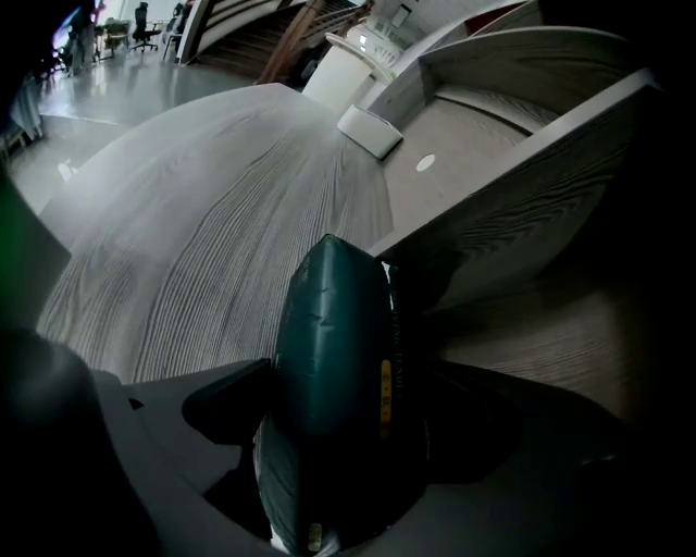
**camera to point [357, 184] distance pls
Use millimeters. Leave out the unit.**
299

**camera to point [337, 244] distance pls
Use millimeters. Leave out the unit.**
108

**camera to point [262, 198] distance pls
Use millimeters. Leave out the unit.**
162

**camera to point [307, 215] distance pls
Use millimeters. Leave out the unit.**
192

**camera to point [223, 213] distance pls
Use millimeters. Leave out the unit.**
129

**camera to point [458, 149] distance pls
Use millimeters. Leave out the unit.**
217

